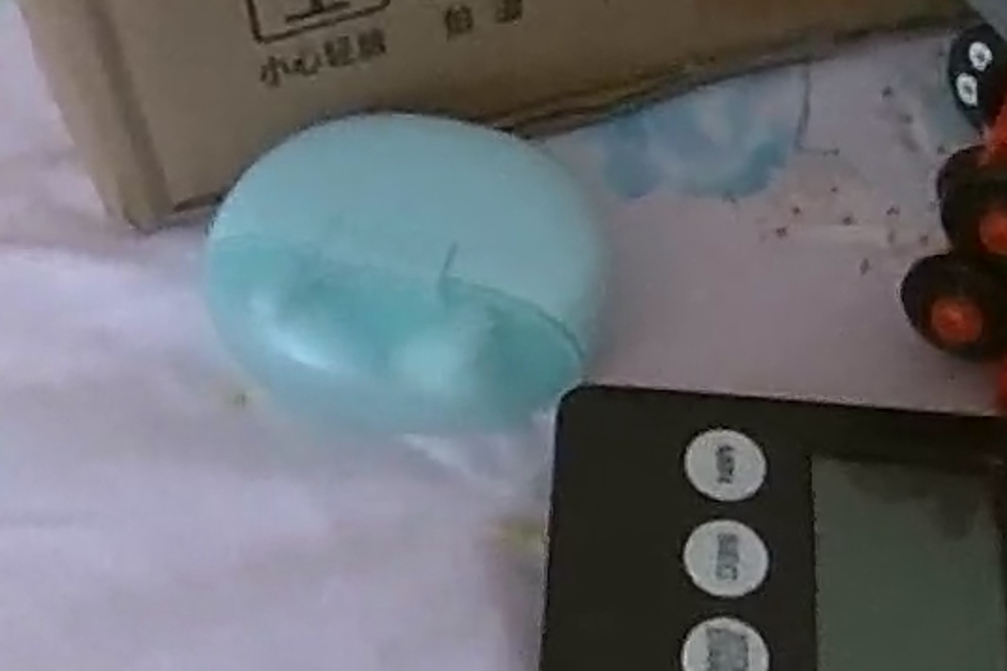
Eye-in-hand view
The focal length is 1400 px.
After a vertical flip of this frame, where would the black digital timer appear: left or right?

right

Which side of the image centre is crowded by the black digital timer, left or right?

right

